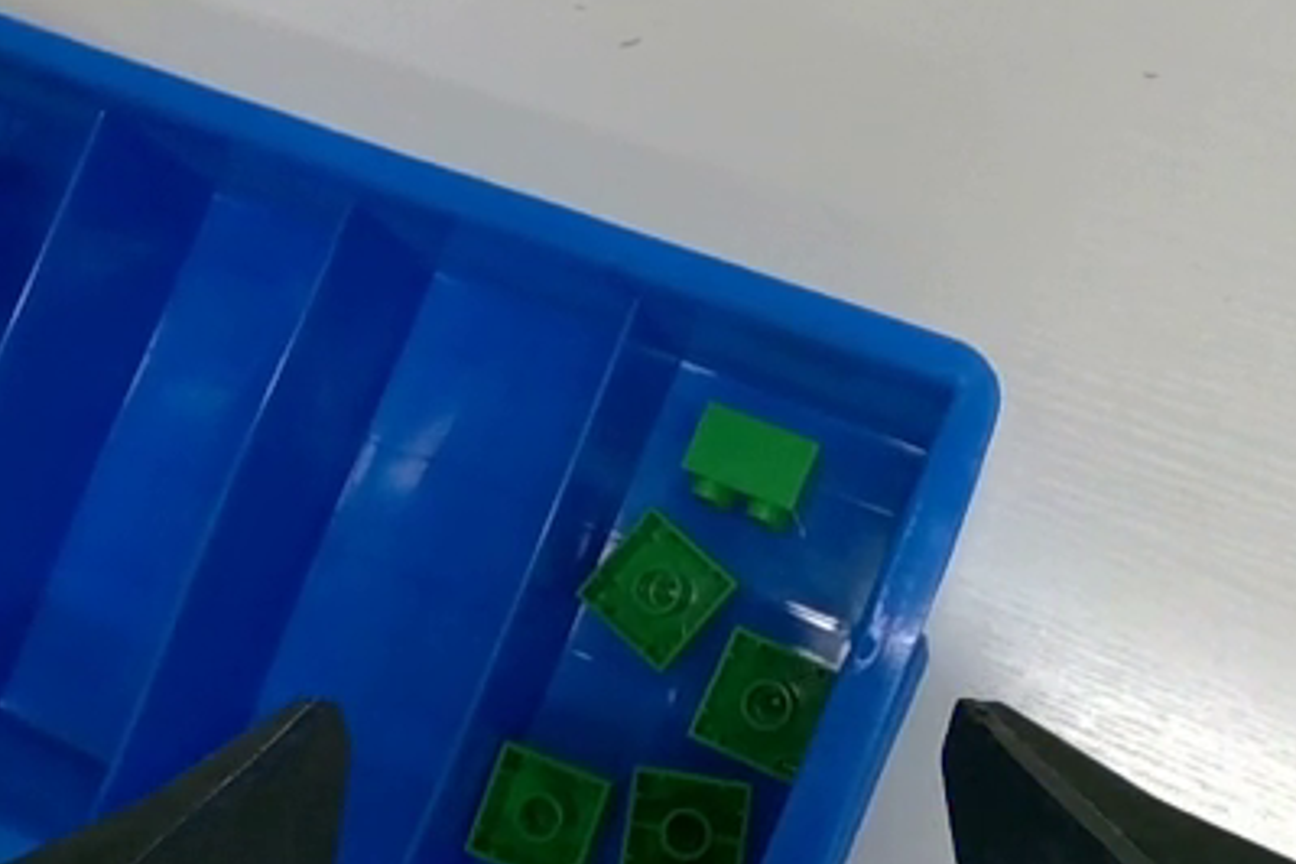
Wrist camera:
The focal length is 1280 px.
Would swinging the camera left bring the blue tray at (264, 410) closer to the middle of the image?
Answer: yes
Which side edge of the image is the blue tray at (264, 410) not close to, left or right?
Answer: right
